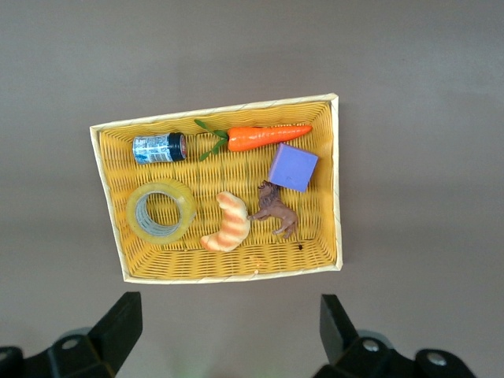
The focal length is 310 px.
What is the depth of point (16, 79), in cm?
53.2
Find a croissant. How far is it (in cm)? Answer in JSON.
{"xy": [235, 227], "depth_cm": 54.4}
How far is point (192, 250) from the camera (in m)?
0.589
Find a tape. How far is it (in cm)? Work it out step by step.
Position in the image: (144, 226)
Endpoints: (128, 220), (195, 204)
Span in pixels = √((195 - 128)² + (220 - 204)²) = 69 px
Real span ≈ 11.9 cm
Depth = focal length × real span / span in pixels = 310 × 11.9 / 69 = 53.5 cm
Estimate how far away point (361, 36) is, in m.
0.493
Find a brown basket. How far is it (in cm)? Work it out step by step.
Position in the image: (264, 256)
Endpoints: (108, 209), (337, 181)
Span in pixels = √((337 - 108)² + (209 - 181)²) = 231 px
Real span ≈ 38.7 cm
Depth = focal length × real span / span in pixels = 310 × 38.7 / 231 = 51.9 cm
